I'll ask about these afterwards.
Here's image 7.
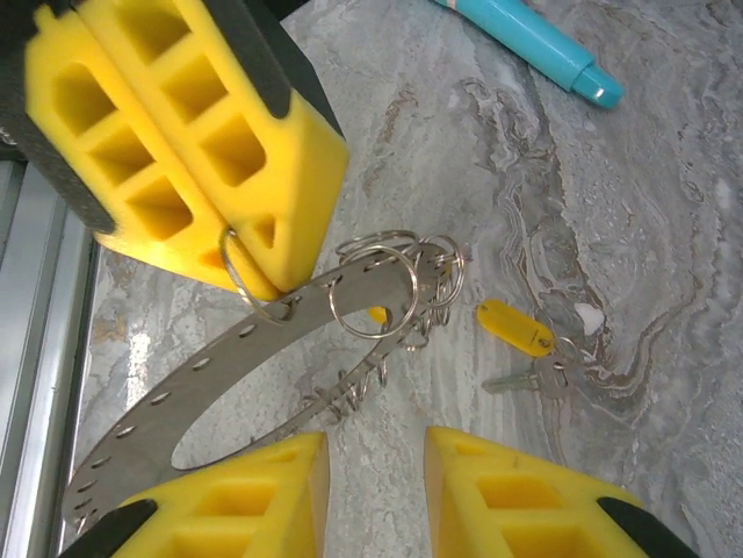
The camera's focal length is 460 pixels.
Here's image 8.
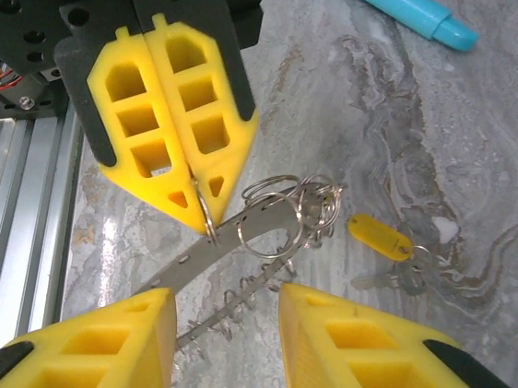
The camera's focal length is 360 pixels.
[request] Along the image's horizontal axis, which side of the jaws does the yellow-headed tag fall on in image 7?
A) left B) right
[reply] B
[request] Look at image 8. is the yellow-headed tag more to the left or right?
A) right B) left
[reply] A
